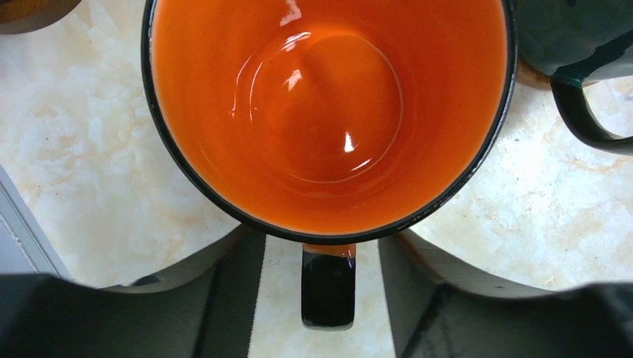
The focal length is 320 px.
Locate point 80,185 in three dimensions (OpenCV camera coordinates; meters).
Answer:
(-0.131, 0.003, 0.173)

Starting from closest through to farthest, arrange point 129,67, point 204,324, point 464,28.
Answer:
point 204,324, point 464,28, point 129,67

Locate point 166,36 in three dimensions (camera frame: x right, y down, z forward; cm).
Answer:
(-4.1, -3.7, 8.4)

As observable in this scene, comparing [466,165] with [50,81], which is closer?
[466,165]

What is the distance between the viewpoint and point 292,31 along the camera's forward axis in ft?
0.467

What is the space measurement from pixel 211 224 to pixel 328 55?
106mm

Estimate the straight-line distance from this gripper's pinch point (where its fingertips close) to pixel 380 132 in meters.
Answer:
0.049

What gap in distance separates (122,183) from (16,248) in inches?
2.85

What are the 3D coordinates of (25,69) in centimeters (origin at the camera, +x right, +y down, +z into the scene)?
(-15.7, -5.8, 16.9)

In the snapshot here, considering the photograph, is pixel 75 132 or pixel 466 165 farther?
pixel 75 132

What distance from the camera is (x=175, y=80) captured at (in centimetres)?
8.9

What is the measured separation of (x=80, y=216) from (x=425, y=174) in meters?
0.181

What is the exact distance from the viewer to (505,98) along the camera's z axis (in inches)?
3.10

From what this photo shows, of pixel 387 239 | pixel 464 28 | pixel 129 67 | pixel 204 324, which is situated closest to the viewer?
pixel 204 324

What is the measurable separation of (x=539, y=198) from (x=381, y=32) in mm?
120

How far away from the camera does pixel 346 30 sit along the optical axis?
0.477 feet

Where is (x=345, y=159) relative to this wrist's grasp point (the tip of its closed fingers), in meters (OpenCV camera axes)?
(0.011, -0.029, 0.003)

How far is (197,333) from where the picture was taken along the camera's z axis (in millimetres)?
65

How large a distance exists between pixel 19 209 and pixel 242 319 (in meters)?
0.160

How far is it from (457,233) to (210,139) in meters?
0.135

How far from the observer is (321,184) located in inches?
5.93

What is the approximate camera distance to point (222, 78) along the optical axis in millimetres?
119

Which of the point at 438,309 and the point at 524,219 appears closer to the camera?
the point at 438,309

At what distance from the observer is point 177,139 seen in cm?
8.1

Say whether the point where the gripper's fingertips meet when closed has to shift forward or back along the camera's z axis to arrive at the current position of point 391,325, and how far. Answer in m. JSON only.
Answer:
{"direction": "back", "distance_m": 0.028}

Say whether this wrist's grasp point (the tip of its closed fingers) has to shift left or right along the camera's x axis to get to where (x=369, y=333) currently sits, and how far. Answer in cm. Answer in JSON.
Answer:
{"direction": "right", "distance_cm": 2.6}

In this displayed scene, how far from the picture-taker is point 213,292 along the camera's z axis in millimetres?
75
